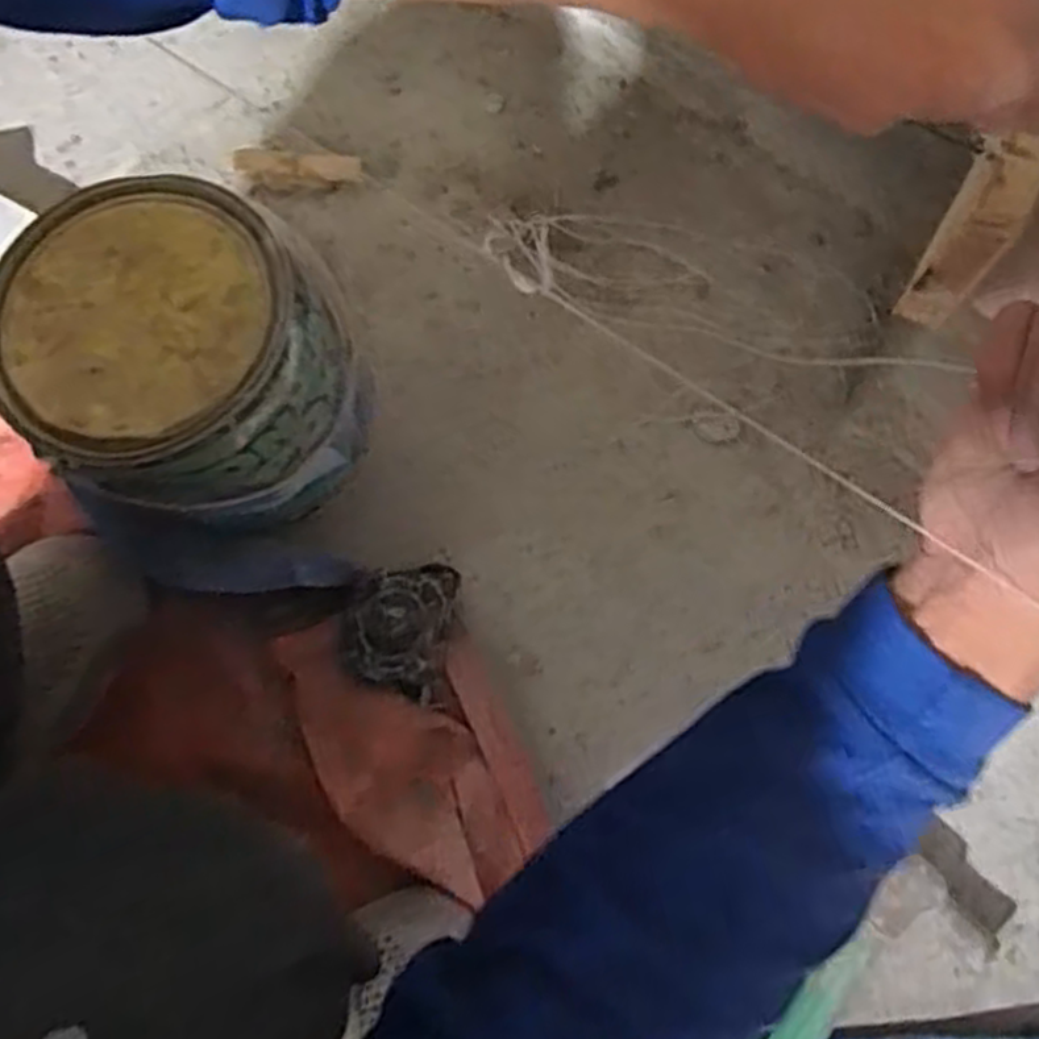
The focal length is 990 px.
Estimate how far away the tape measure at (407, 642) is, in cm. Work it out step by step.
Edge pixels: (424, 564), (424, 704)
Physical span ≈ 9.1 cm
Apparent span = 704 − 564 = 140 px
Distance = focal length × physical span / apparent span = 990 × 9.1 / 140 = 64.3 cm
